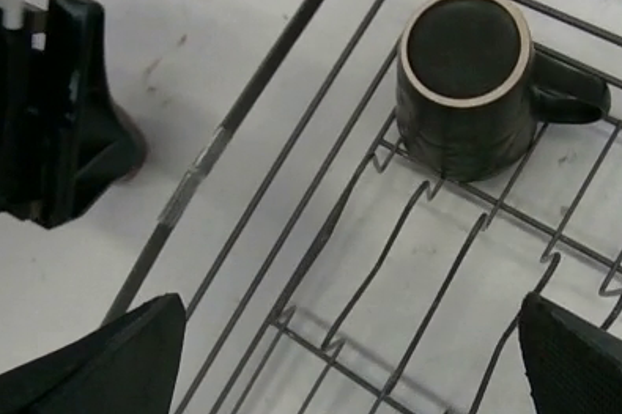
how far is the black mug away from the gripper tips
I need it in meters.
0.113 metres away.
